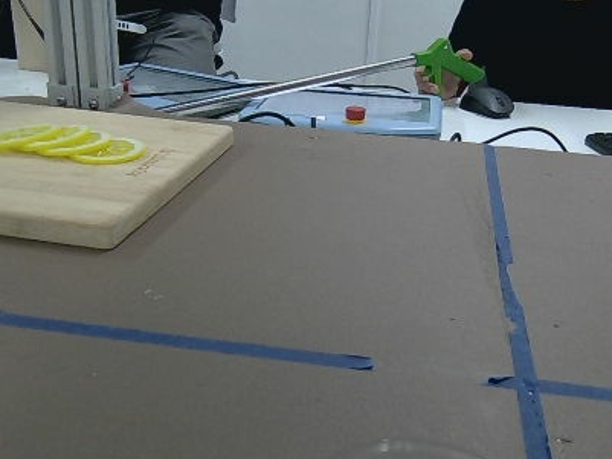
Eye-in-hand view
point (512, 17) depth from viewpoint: 133.6 centimeters
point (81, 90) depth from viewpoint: 70.0 centimeters
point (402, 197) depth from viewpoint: 54.2 centimeters
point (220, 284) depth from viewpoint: 40.0 centimeters
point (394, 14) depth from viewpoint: 249.8 centimeters
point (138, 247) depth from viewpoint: 44.0 centimeters
